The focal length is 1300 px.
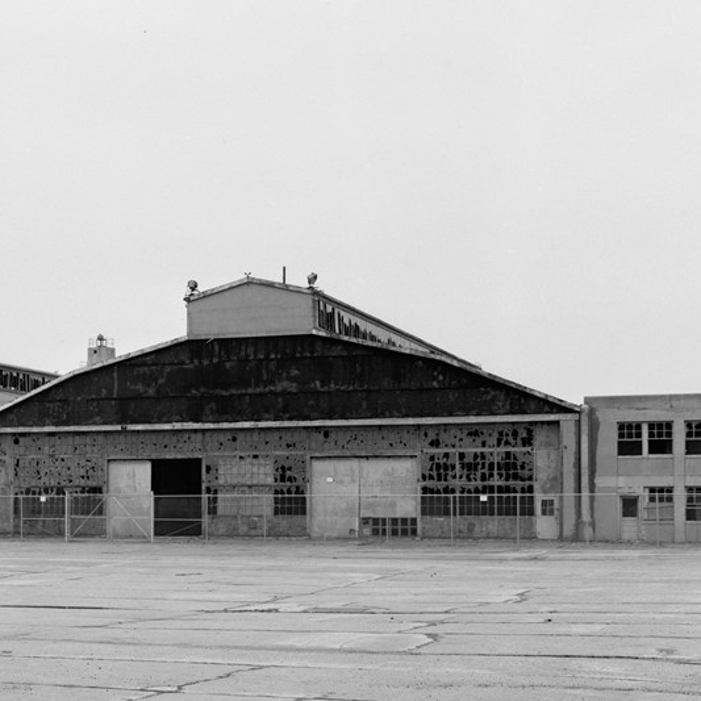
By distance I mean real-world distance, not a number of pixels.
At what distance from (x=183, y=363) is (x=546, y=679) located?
46.1 meters

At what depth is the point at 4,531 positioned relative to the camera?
203 feet

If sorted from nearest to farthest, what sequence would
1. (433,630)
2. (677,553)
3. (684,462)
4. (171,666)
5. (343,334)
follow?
(171,666) < (433,630) < (677,553) < (684,462) < (343,334)

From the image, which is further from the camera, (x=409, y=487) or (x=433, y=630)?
(x=409, y=487)

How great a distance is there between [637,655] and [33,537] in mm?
47959

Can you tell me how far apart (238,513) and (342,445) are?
18.8ft

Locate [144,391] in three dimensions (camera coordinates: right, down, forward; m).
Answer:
(-9.49, 1.87, 59.93)

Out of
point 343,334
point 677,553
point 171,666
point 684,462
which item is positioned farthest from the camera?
point 343,334

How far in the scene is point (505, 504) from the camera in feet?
178

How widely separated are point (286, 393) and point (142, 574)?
71.9 ft

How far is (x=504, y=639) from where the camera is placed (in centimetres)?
1885

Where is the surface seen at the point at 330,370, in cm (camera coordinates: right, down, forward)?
(-87, 87, 5730)

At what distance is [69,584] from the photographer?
32709mm

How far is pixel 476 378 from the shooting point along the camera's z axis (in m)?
55.0

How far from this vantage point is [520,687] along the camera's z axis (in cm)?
1435

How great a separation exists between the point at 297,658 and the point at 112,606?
31.5 ft

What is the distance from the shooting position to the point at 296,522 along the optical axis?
188 feet

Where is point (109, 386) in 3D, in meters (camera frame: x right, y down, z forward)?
(-11.16, 1.65, 60.52)

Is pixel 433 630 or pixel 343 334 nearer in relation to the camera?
pixel 433 630

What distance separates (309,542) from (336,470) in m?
3.70

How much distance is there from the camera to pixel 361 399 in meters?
56.7

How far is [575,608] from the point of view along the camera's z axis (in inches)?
942
